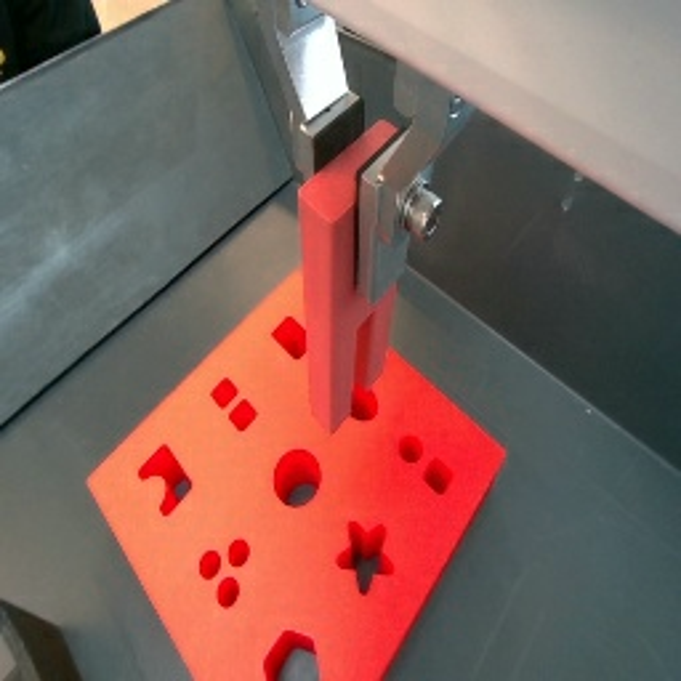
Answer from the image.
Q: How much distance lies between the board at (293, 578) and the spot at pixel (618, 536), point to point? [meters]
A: It comes to 0.257 m.
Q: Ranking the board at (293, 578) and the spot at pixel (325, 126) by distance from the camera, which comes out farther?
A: I think the board at (293, 578).
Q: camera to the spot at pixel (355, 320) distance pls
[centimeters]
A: It's 15.8 cm away.
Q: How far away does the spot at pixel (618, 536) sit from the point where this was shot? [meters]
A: It's 0.325 m away.
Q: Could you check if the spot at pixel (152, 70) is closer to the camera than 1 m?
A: Yep
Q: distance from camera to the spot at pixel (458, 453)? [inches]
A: 12.2 in or so.
